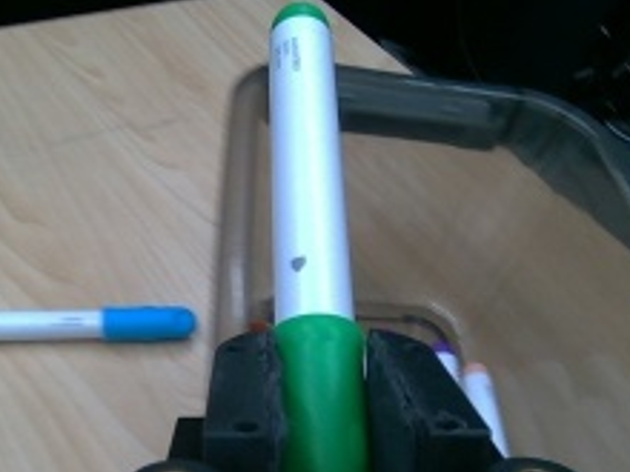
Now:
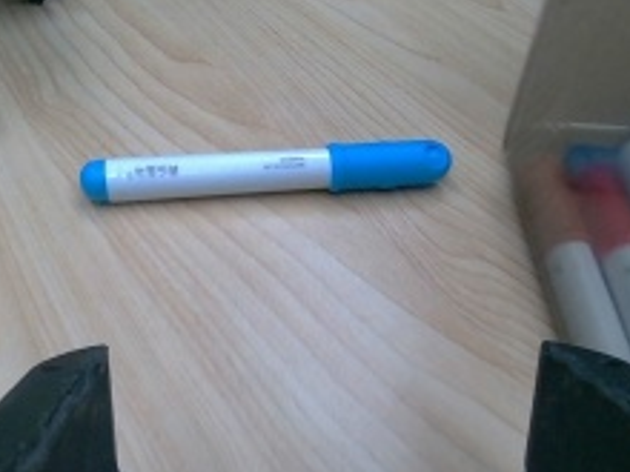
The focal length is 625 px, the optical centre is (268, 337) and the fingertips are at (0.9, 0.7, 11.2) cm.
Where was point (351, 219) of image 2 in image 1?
[117, 363]
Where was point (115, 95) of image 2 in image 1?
out of view
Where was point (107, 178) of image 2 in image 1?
out of view
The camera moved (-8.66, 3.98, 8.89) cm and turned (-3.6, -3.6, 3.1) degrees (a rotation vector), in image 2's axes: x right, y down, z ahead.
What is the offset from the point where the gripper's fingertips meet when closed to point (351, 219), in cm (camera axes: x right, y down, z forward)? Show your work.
Match in image 1: (117, 363)
Lens distortion: small
Without the rotation = (117, 363) rotated by (3.6, 3.6, -3.1) degrees = (159, 331)
Parallax in x = 159 - 351 = -192 px
Pixels from centre = 159 - 268 = -109 px
Depth = (focal length · move right - pixels from centre · move ahead) / parallax = (625 · (-8.66) - (-109) · 8.89) / (-192) = (-5412.5 - (-969.01)) / (-192) = -4443.49 / (-192) = 23.1 cm
Right of the camera = (x - centre x) · depth / focal length = (351 - 268) · 23.1 / 625 = 3.1 cm
Down from the camera = (y - centre y) · depth / focal length = (219 - 337) · 23.1 / 625 = -4.4 cm
From the fingertips = (right, down, depth) - fingertips = (3.1, -4.4, 23.1) - (0.9, 0.7, 11.2) = (2.2, -5.1, 11.9) cm
Between the fingers? no
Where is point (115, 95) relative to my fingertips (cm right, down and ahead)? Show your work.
Match in image 1: out of view, so can't triangulate
Estimated depth ≈ 26.3 cm
Right of the camera = (x - centre x) · depth / focal length = (115 - 268) · 26.3 / 625 = -6.4 cm
Down from the camera = (y - centre y) · depth / focal length = (95 - 337) · 26.3 / 625 = -10.2 cm
From the fingertips = (right, down, depth) - fingertips = (-6.4, -10.2, 26.3) - (0.9, 0.7, 11.2) = (-7.3, -10.9, 15.1) cm
Between the fingers? no
